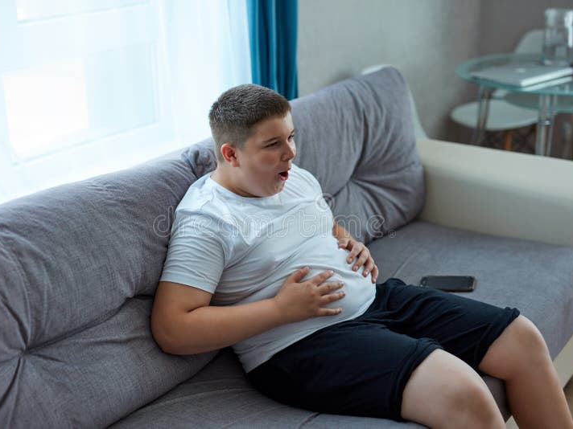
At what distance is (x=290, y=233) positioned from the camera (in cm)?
180

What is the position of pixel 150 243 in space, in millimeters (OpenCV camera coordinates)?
(-311, 67, 1707)

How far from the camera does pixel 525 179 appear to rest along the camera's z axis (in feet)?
7.95

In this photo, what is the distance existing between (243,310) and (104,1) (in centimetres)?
103

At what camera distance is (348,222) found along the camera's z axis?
2328 mm

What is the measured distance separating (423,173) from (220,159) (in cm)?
107

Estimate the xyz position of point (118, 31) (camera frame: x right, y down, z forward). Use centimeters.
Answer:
(-49, -53, 217)

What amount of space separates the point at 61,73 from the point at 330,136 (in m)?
0.81

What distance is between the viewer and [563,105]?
291cm

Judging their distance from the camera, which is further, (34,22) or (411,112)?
(411,112)

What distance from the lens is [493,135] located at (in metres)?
4.01

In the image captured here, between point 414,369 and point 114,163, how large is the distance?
44.6 inches

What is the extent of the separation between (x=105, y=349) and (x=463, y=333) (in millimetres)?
829

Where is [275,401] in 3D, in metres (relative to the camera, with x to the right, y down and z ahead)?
(-0.02, 0.43, 1.72)

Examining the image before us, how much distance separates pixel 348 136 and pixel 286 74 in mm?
358

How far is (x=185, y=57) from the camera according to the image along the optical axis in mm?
2374

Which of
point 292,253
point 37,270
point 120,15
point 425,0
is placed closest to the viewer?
point 37,270

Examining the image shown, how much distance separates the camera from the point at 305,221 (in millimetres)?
1861

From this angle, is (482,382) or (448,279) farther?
(448,279)

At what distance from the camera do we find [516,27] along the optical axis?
393 cm

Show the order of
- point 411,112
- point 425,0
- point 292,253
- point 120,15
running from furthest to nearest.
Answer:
point 425,0 → point 411,112 → point 120,15 → point 292,253

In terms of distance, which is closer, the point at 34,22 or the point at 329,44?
the point at 34,22

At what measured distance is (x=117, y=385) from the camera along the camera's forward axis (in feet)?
5.18
